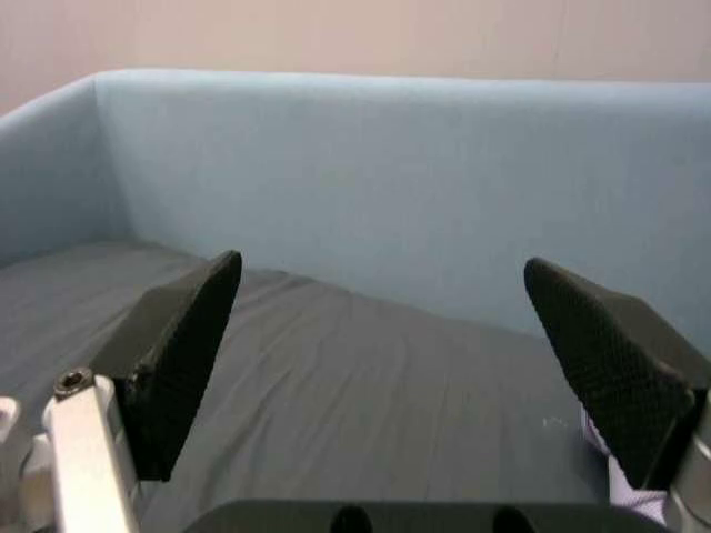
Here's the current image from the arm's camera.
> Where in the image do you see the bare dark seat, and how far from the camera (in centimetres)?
(333, 389), 45.7cm
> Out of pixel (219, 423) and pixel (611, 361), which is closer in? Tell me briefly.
Pixel (611, 361), I think.
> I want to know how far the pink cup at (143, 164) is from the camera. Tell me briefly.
I don't see any pink cup in this image.
